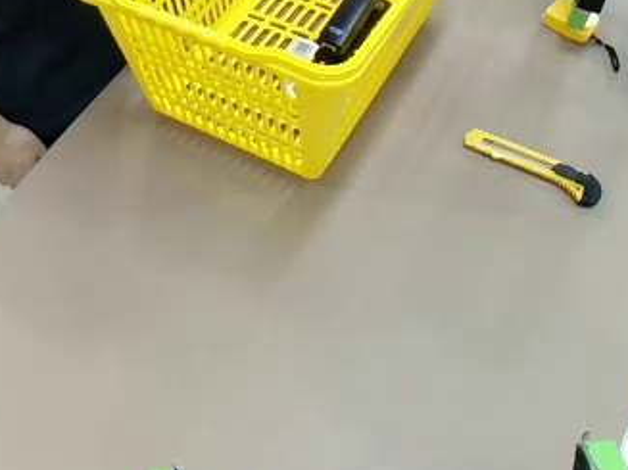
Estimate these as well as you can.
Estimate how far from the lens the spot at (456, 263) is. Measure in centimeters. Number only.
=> 61
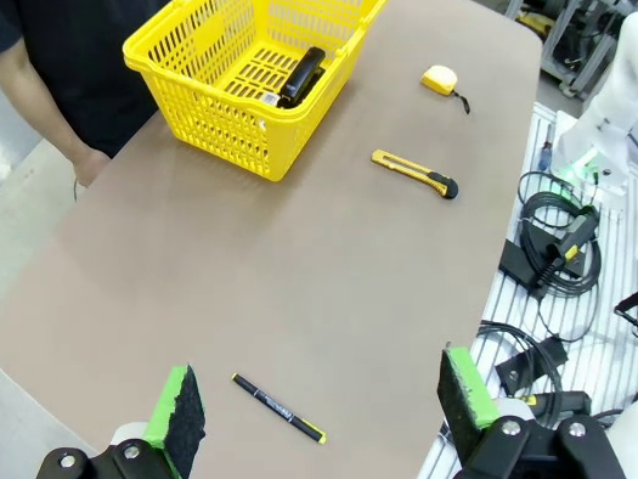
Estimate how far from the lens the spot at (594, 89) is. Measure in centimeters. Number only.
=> 205
